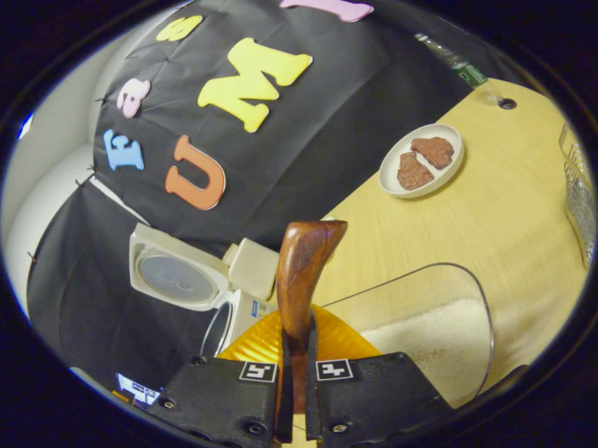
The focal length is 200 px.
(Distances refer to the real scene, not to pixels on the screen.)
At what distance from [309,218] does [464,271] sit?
1.889 ft

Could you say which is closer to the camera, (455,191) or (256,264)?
(455,191)

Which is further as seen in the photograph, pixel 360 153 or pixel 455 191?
pixel 360 153

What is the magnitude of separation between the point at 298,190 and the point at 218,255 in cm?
45.9

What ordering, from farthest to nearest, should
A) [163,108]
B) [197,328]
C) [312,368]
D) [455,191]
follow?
[197,328], [163,108], [455,191], [312,368]

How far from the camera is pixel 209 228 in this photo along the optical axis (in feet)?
2.45

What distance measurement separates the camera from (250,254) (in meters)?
0.65

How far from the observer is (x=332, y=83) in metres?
0.43

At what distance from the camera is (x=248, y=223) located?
2.408 feet

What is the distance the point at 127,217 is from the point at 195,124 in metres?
0.62

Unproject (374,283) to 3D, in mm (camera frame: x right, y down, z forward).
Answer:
(120, 107, 291)

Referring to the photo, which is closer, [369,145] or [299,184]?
[369,145]

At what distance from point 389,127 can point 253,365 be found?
0.64 m

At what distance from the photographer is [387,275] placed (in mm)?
276

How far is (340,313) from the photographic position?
0.30 metres

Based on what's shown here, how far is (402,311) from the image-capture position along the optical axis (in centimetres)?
21.2

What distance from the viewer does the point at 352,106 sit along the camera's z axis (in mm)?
465

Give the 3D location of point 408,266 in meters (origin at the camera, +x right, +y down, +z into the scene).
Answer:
(0.158, 0.068, 0.253)

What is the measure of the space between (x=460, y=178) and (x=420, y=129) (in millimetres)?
192

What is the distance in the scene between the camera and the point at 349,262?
1.244 feet

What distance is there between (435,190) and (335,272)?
0.875 feet

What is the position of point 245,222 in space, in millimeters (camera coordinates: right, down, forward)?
(-199, -7, 732)

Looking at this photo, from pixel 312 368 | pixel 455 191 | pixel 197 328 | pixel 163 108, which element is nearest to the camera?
pixel 312 368
